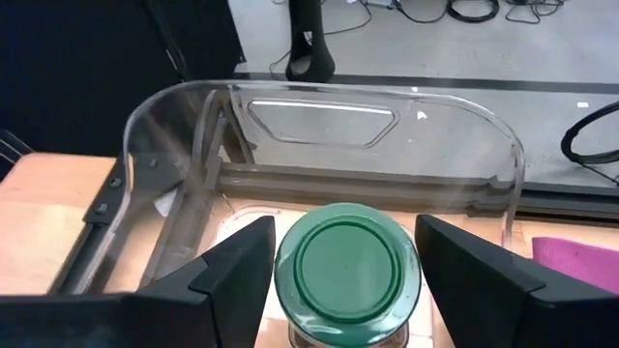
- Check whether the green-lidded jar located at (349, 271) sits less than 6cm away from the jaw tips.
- Yep
